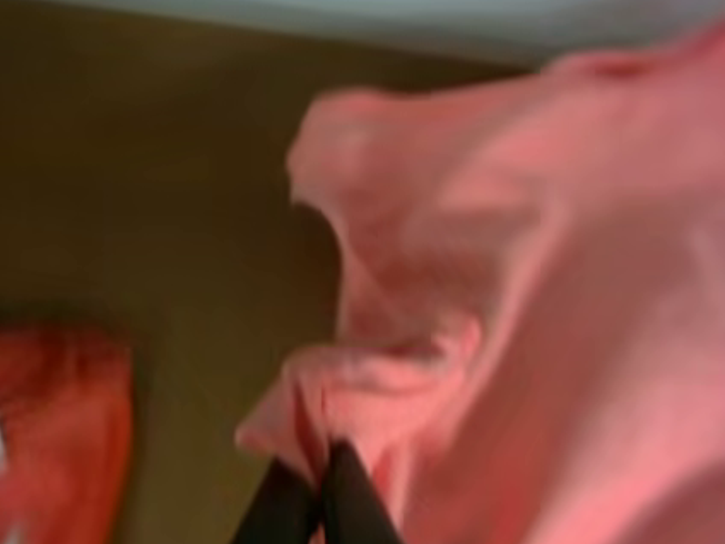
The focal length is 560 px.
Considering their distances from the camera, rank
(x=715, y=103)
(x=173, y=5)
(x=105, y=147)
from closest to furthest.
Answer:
(x=715, y=103) → (x=105, y=147) → (x=173, y=5)

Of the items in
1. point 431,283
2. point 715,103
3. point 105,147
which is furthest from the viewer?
point 105,147

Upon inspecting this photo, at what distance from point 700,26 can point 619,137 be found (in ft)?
0.752

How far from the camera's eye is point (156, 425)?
0.336 m

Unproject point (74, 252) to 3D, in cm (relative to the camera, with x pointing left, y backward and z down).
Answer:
(19.0, -35.2, -1.3)

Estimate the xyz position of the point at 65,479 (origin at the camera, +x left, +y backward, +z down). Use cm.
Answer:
(16.2, -29.0, 11.4)

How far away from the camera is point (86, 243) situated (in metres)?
0.355

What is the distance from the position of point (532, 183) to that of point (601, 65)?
0.071 metres

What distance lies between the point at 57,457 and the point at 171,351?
89mm

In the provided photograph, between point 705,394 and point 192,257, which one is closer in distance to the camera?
point 705,394

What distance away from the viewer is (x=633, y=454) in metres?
0.238

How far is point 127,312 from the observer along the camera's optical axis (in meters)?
0.349

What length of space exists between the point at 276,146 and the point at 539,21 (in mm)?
218

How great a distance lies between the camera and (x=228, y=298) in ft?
1.193

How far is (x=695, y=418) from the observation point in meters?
0.247

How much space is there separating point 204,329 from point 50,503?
0.426 feet

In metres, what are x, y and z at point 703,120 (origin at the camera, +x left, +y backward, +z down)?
(-0.163, -0.277, -0.073)

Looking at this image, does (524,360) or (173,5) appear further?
(173,5)

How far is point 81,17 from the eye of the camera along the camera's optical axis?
1.294 ft

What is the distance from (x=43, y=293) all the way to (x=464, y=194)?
270 mm

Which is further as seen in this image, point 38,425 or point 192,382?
point 192,382

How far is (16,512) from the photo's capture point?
0.926ft

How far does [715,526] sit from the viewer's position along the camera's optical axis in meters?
0.242
